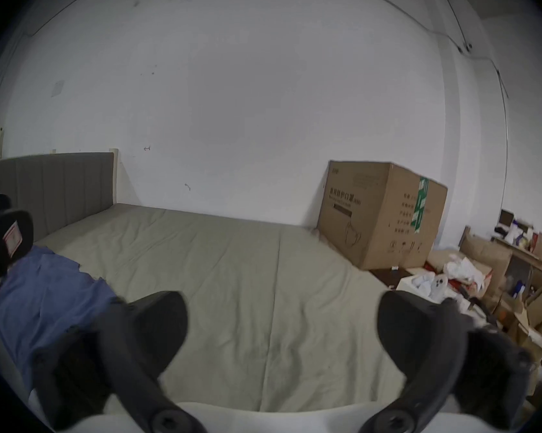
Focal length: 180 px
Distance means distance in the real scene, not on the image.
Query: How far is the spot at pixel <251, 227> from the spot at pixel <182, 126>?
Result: Looks like 31.2 in.
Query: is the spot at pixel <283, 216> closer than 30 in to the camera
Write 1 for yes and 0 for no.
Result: 0
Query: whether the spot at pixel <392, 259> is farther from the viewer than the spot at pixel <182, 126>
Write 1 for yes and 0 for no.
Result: 0
